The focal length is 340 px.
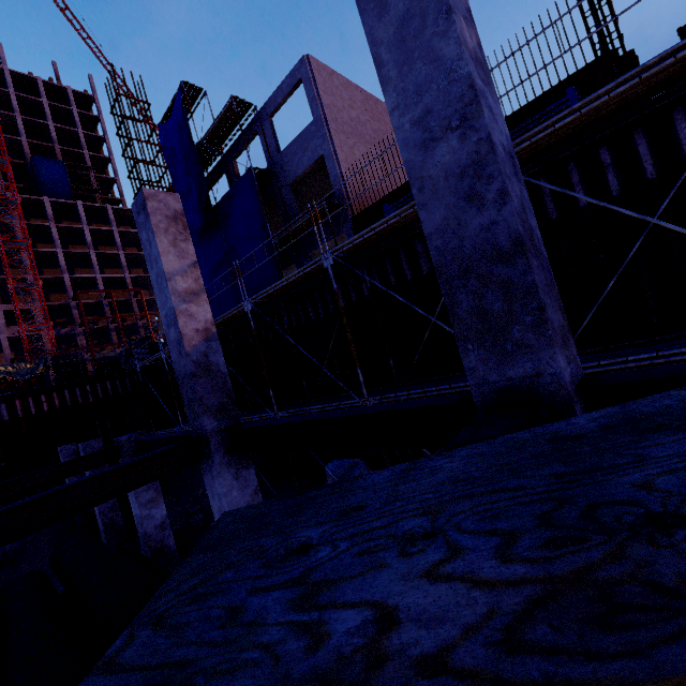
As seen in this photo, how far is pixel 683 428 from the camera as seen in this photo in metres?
1.24

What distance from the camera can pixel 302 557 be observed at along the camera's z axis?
1.10 meters

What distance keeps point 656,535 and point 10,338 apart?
6305 cm

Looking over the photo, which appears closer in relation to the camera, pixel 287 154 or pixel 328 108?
pixel 328 108

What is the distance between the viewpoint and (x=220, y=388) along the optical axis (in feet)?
18.9

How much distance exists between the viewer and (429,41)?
2.32 m

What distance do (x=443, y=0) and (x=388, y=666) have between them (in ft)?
10.8

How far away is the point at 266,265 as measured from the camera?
1820 centimetres

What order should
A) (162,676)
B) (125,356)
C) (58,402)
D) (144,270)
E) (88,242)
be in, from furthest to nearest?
(144,270), (88,242), (125,356), (58,402), (162,676)

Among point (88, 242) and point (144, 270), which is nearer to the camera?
point (88, 242)

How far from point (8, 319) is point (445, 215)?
2580 inches

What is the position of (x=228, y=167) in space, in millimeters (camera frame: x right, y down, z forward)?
(-7296, -11201, 21922)

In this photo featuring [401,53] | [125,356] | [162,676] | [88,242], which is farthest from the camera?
[88,242]

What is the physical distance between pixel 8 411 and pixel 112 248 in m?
51.9

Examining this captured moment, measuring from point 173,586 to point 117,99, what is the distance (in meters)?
7.54

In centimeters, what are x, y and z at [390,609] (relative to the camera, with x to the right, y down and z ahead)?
(11, 61, 79)

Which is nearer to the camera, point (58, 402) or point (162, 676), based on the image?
point (162, 676)

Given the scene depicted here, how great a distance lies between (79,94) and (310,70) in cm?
7183

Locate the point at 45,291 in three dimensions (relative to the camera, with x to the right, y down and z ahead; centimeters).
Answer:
(-4458, -779, 5141)

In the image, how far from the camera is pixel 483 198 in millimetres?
2250

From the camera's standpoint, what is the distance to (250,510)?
1.64m

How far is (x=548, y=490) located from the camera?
1088 mm

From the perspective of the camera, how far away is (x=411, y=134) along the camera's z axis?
2502 mm
